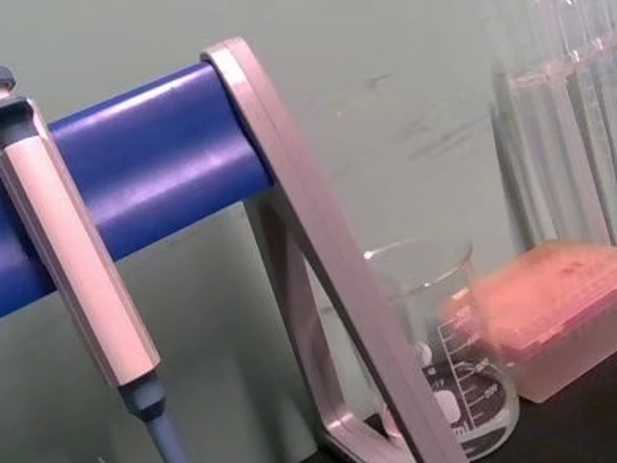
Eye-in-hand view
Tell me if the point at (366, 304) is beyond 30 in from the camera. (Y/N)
N
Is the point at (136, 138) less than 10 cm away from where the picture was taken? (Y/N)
N
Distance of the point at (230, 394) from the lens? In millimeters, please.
Estimated at 475 mm.
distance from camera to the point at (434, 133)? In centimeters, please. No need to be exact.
That's 55 cm.
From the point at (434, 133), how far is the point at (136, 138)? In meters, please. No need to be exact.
approx 0.34 m
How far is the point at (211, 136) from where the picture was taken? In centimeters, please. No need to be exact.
I'd estimate 28 cm.
